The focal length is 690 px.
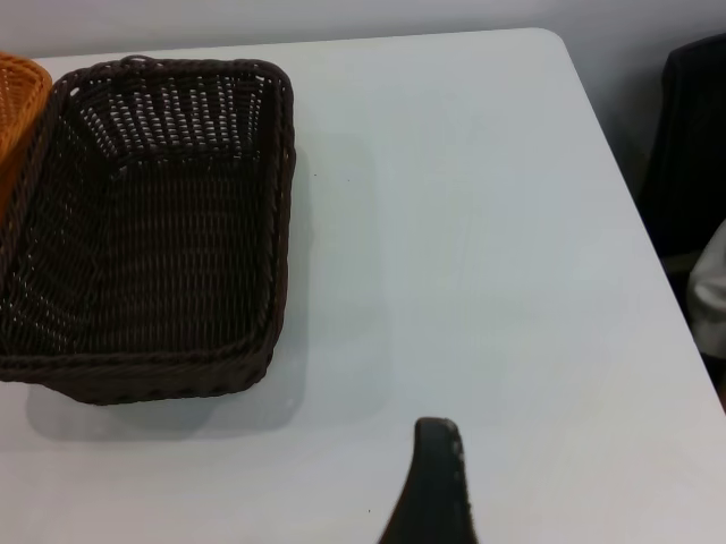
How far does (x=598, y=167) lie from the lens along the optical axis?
62.1 centimetres

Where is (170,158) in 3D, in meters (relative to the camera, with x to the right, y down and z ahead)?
(-0.171, -0.110, 0.635)

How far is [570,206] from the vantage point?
0.596m

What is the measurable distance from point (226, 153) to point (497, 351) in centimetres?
30.6

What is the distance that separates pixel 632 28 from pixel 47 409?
720mm

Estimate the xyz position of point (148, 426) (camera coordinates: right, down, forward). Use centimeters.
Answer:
(-14.8, 10.6, 49.1)

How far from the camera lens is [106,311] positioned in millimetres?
542

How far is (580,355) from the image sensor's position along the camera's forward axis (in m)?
0.515

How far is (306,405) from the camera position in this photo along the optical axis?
497 millimetres

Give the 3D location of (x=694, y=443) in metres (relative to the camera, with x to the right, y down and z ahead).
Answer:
(0.230, 0.113, 0.475)

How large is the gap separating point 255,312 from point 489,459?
0.187 m

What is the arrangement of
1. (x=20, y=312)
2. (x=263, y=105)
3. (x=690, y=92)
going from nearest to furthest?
(x=20, y=312) < (x=263, y=105) < (x=690, y=92)

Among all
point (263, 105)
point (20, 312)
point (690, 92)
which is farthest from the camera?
point (690, 92)

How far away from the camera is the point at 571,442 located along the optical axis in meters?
0.477

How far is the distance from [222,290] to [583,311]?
0.284m

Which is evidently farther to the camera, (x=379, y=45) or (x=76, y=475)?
(x=379, y=45)

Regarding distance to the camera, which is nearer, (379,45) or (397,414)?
(397,414)

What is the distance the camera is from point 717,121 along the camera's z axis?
2.845 ft

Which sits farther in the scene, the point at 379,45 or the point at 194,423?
the point at 379,45

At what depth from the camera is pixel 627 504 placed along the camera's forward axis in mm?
451

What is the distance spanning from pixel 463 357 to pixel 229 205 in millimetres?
243

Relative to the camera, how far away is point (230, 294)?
551 millimetres

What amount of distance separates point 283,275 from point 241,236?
134mm
